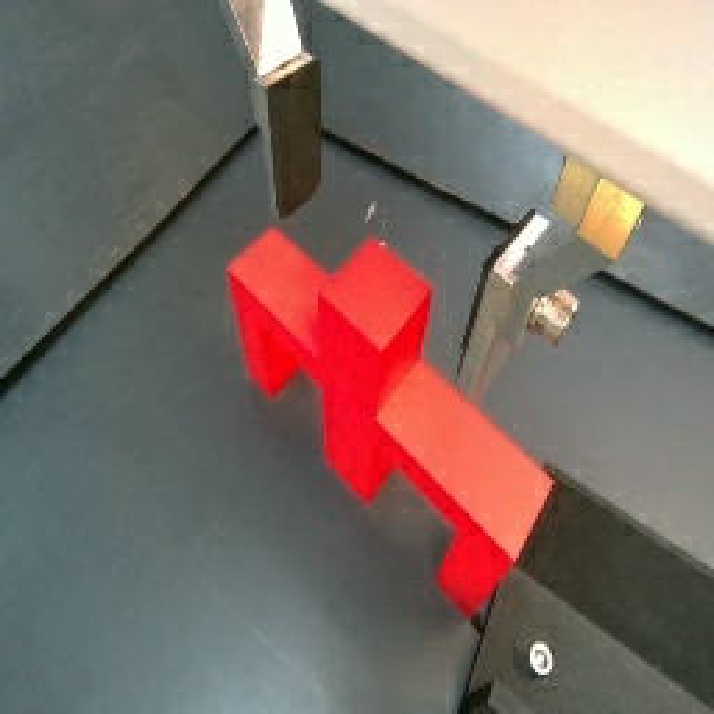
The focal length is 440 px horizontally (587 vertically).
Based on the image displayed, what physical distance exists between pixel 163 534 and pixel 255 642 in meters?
0.062

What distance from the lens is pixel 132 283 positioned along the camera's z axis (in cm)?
29.1

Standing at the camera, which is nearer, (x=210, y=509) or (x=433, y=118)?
(x=210, y=509)

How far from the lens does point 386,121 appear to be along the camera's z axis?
1.125 feet

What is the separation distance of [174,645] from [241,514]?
0.052 meters

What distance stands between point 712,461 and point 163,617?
0.294 metres

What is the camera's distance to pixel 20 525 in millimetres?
217

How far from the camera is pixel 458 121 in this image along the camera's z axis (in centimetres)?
32.0

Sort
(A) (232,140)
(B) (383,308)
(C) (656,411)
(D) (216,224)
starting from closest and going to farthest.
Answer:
(B) (383,308), (C) (656,411), (D) (216,224), (A) (232,140)

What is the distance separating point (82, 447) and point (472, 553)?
0.676 feet

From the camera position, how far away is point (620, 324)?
0.283 m

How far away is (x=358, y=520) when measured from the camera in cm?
22.2

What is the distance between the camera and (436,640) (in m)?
0.198

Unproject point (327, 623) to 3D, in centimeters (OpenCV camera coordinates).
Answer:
(-1.0, 9.1, 20.0)

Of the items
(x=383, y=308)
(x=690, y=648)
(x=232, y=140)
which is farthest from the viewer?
(x=232, y=140)

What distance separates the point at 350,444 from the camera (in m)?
0.203

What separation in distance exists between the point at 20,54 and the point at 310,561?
277 mm

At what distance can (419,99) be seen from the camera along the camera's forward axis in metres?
0.328

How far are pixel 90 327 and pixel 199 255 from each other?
7.7cm

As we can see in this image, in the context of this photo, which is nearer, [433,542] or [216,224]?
[433,542]

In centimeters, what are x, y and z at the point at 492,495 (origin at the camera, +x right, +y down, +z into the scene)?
(5.2, 3.7, 15.9)

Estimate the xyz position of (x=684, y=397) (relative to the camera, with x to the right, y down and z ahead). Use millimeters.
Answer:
(201, 17, 258)

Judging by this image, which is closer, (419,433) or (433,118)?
(419,433)
